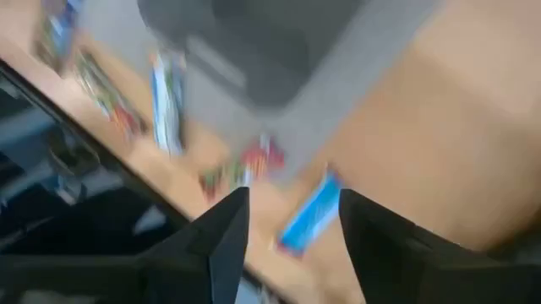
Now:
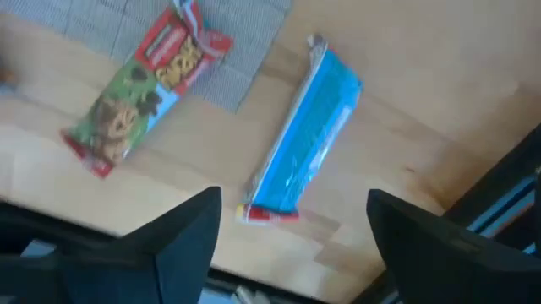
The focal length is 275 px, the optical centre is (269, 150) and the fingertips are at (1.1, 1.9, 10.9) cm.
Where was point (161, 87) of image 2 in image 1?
[247, 169]
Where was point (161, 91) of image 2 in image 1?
[247, 171]
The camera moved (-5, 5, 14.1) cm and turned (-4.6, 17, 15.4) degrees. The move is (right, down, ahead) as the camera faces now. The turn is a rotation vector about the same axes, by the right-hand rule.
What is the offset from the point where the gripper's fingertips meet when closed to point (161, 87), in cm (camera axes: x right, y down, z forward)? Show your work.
Match in image 1: (247, 169)
Lens distortion: small
Corrected for the turn = (247, 169) rotated by (4.6, -17, -15.4) degrees = (165, 164)
Disparity in y = 164 - 87 = 77 px
Pixels from centre = 164 - 150 = 14 px
Depth = (focal length * move down - pixels from centre * move ahead) / disparity = (275 * 5 - 14 * 14.1) / 77 = (1375 - 197.4) / 77 = 1177.6 / 77 = 15.3 cm
Right of the camera = (x - centre x) * depth / focal length = (161 - 269) * 15.3 / 275 = -6.0 cm
Down from the camera = (y - centre y) * depth / focal length = (87 - 150) * 15.3 / 275 = -3.5 cm
From the fingertips = (right, down, depth) - fingertips = (-6.0, -3.5, 15.3) - (1.1, 1.9, 10.9) = (-7.1, -5.4, 4.4) cm
Between the fingers? no
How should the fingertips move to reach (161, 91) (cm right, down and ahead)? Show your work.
Match in image 1: (247, 171)
Lens distortion: small
Corrected for the turn = (247, 171) rotated by (4.6, -17, -15.4) degrees = (166, 167)
Disparity in y = 167 - 91 = 76 px
Pixels from centre = 167 - 150 = 17 px
Depth = (focal length * move down - pixels from centre * move ahead) / disparity = (275 * 5 - 17 * 14.1) / 76 = (1375 - 239.7) / 76 = 1135.3 / 76 = 14.9 cm
Right of the camera = (x - centre x) * depth / focal length = (161 - 269) * 14.9 / 275 = -5.9 cm
Down from the camera = (y - centre y) * depth / focal length = (91 - 150) * 14.9 / 275 = -3.2 cm
From the fingertips = (right, down, depth) - fingertips = (-5.9, -3.2, 14.9) - (1.1, 1.9, 10.9) = (-7.0, -5.1, 4.0) cm
Between the fingers? no
